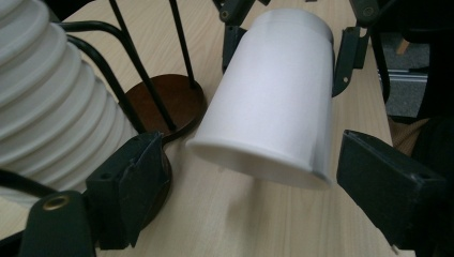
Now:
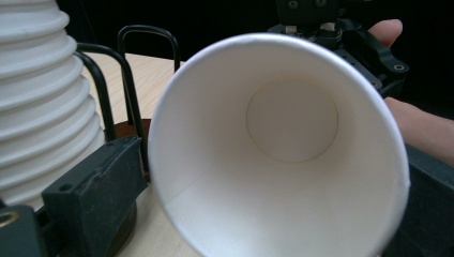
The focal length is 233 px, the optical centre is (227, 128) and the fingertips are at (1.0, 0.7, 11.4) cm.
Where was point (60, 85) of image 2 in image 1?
[67, 85]
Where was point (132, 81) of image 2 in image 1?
[134, 52]
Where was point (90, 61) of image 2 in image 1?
[85, 45]
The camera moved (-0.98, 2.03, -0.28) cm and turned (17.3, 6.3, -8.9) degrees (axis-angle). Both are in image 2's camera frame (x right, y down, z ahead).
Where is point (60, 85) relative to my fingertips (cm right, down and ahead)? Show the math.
In image 1: (67, 85)
Lens distortion: small
Without the rotation = (67, 85) rotated by (-17.3, -6.3, 8.9) degrees = (35, 127)
Parallax in y = 127 - 85 = 42 px
Pixels from centre = 127 - 128 = -1 px
Depth = (focal length · move down - pixels from centre · move ahead) / parallax = (233 · 2.03 - (-1) · (-0.28)) / 42 = (472.99 - 0.28) / 42 = 472.71 / 42 = 11.3 cm
Right of the camera = (x - centre x) · depth / focal length = (60 - 227) · 11.3 / 233 = -8.1 cm
Down from the camera = (y - centre y) · depth / focal length = (85 - 128) · 11.3 / 233 = -2.1 cm
Offset = (right, down, depth) - fingertips = (-8.1, -2.1, 11.3) - (1.0, 0.7, 11.4) = (-9.1, -2.8, -0.1) cm
Is that point where the fingertips would close? no
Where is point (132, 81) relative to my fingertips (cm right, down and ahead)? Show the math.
In image 1: (134, 52)
Lens distortion: small
Without the rotation = (134, 52) rotated by (-17.3, -6.3, 8.9) degrees = (117, 108)
Parallax in y = 108 - 81 = 27 px
Pixels from centre = 108 - 128 = -20 px
Depth = (focal length · move down - pixels from centre · move ahead) / parallax = (233 · 2.03 - (-20) · (-0.28)) / 27 = (472.99 - 5.6) / 27 = 467.39 / 27 = 17.3 cm
Right of the camera = (x - centre x) · depth / focal length = (132 - 227) · 17.3 / 233 = -7.1 cm
Down from the camera = (y - centre y) · depth / focal length = (81 - 128) · 17.3 / 233 = -3.5 cm
Offset = (right, down, depth) - fingertips = (-7.1, -3.5, 17.3) - (1.0, 0.7, 11.4) = (-8.1, -4.2, 5.9) cm
Is that point where the fingertips would close? no
